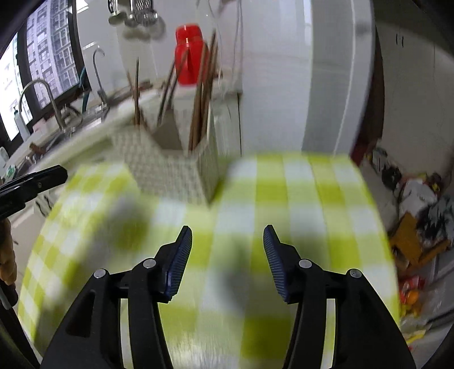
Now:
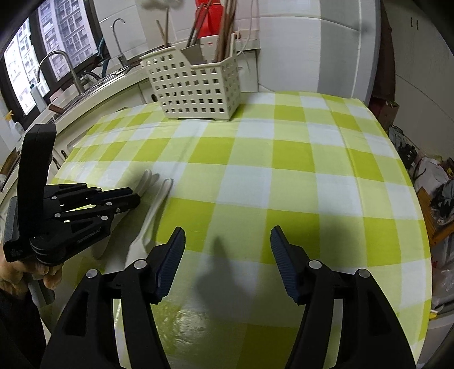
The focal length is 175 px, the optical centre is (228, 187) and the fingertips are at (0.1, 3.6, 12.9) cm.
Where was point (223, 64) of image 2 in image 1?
[198, 155]
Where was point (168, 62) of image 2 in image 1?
[138, 144]
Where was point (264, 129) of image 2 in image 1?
[245, 216]
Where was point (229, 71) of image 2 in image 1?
[204, 157]
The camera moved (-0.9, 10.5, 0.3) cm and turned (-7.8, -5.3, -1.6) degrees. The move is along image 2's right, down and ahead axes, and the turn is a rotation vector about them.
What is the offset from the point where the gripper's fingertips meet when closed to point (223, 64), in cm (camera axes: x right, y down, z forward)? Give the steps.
In image 1: (198, 155)
Lens distortion: too large to triangulate
Estimated depth ≈ 20.7 cm
Right of the camera ≈ -0.6 cm
Down from the camera ≈ -17.7 cm
Offset = (right, down, depth) - fingertips = (-0.6, -17.7, 20.7) - (0.1, 3.6, 12.9) = (-0.7, -21.3, 7.8) cm
Between the fingers? no
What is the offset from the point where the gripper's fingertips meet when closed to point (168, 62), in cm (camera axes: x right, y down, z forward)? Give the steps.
In image 1: (138, 144)
Lens distortion: too large to triangulate
Estimated depth ≈ 21.3 cm
Right of the camera ≈ -9.4 cm
Down from the camera ≈ -19.9 cm
Offset = (right, down, depth) - fingertips = (-9.4, -19.9, 21.3) - (0.1, 3.6, 12.9) = (-9.5, -23.5, 8.4) cm
Between the fingers? no
